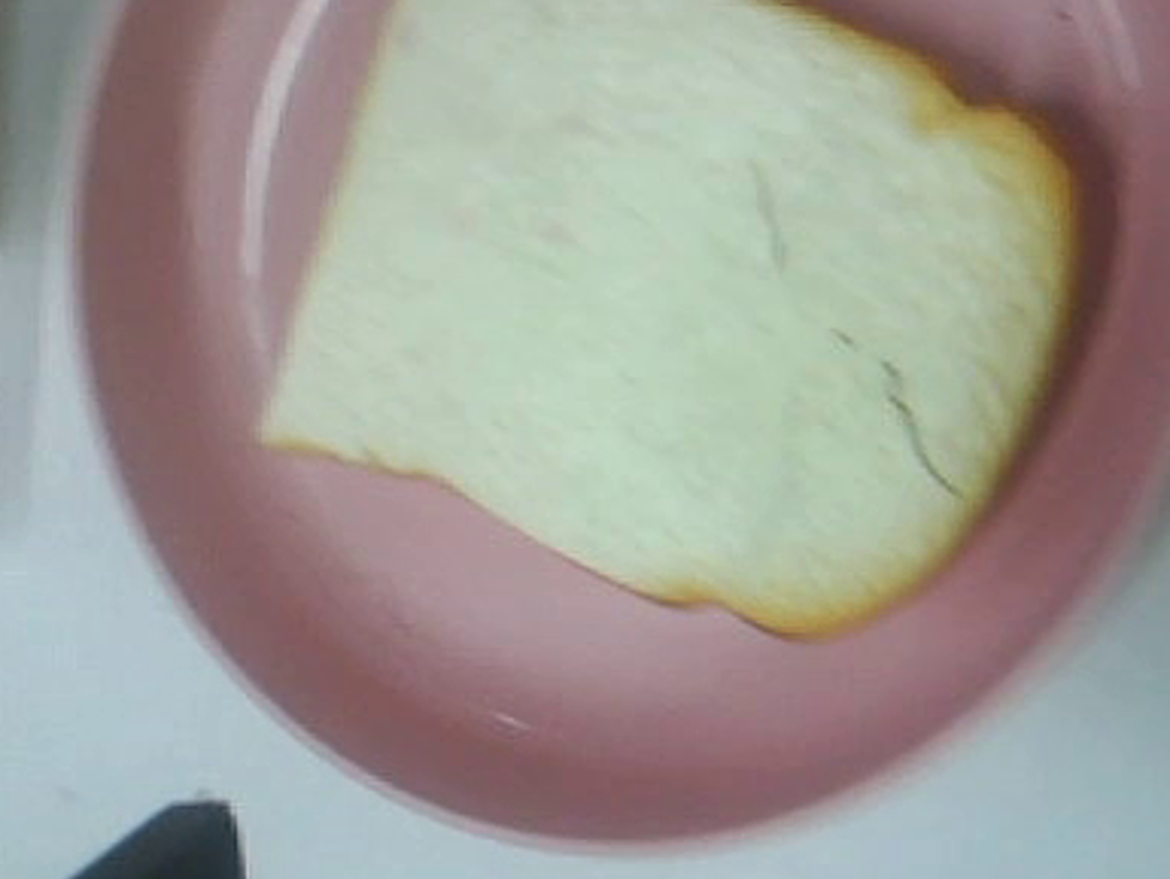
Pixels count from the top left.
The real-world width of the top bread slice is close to 124 millimeters.
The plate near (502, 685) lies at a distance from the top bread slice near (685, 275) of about 90 millimeters.
